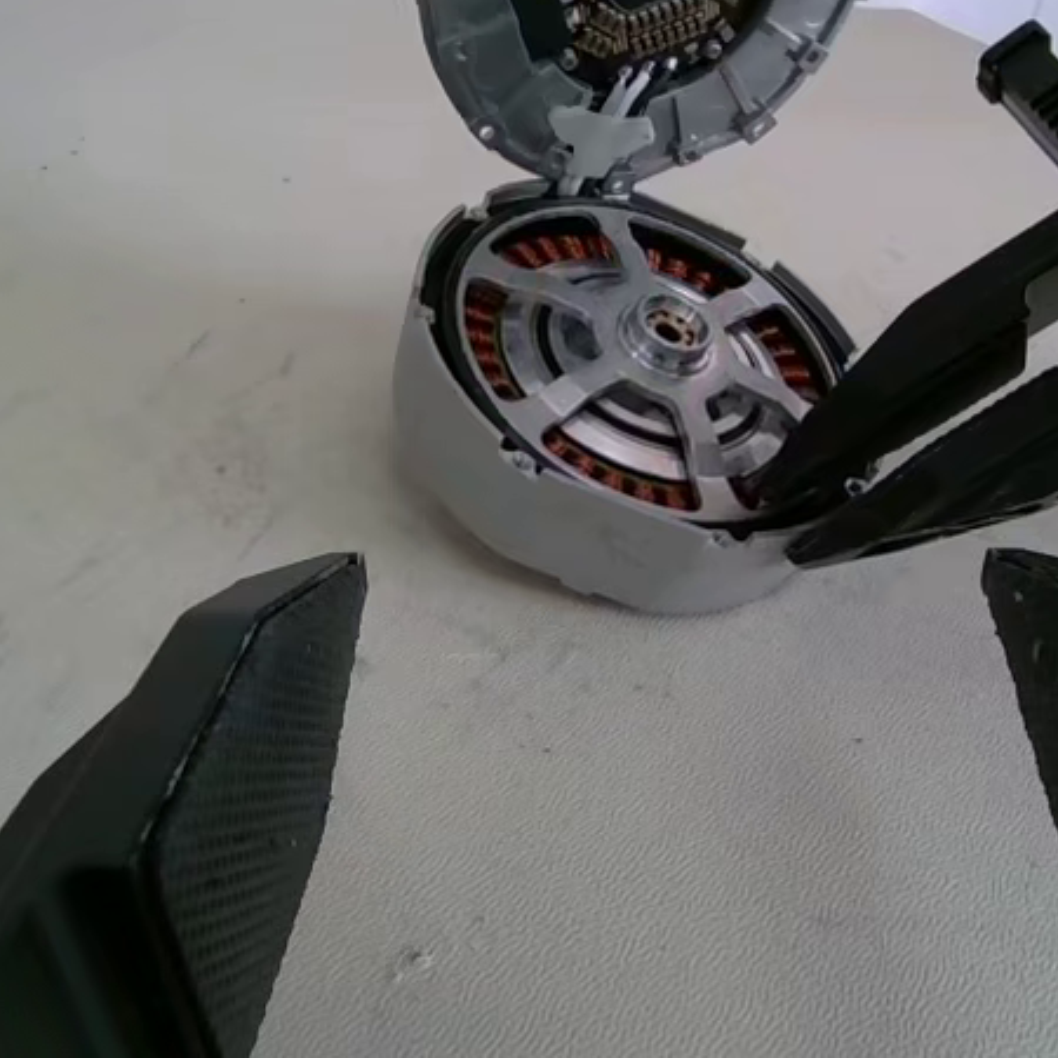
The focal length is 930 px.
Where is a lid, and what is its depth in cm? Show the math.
Pixel: (607, 57)
Edges: (433, 62), (821, 62)
Size in the image = 821 - 433 = 388 px
Physical size ≈ 7.6 cm
Depth = focal length * physical size / size in the image = 930 * 7.6 / 388 = 18.2 cm
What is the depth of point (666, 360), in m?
0.18
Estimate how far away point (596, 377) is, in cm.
16.9
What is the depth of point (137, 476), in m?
0.18
